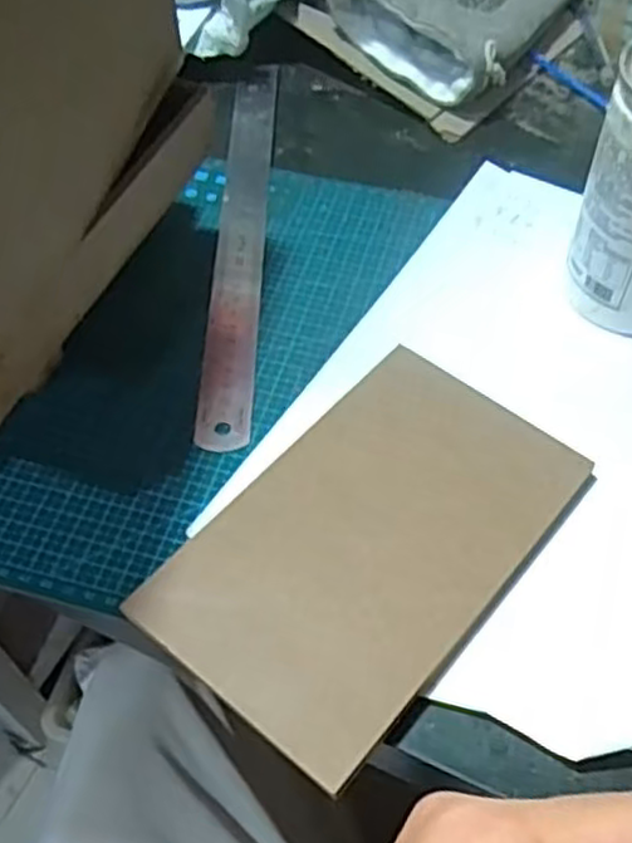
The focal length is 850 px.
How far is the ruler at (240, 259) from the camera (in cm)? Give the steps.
Endpoints: (265, 67), (220, 453)
Physical size ≈ 22.6 cm
Size in the image = sqrt((265 - 220)^2 + (453 - 67)^2) = 389 px
Depth = focal length * physical size / size in the image = 850 * 22.6 / 389 = 49.4 cm
